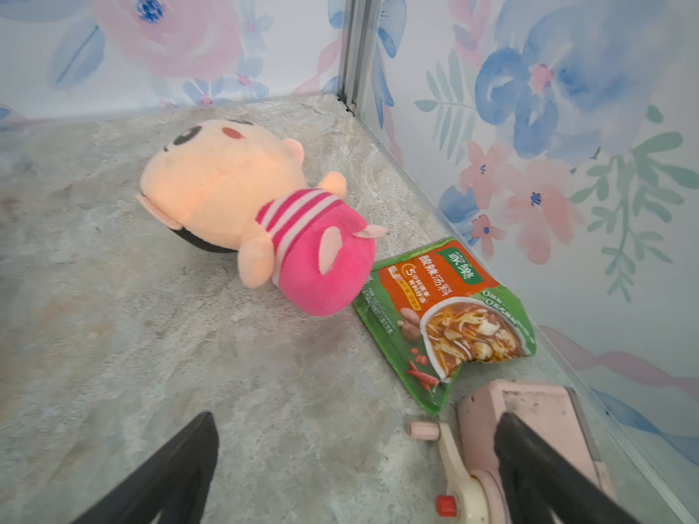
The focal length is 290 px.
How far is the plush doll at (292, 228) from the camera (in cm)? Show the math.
Actual size ≈ 17.0 cm
Endpoints: (173, 140), (365, 283)
Size in the image = √((365 − 173)² + (283 − 140)²) = 239 px
Depth = focal length × actual size ÷ size in the image = 290 × 17.0 ÷ 239 = 20.6 cm
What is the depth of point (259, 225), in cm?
21.3
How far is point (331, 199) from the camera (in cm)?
23.6
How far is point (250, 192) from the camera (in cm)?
21.1
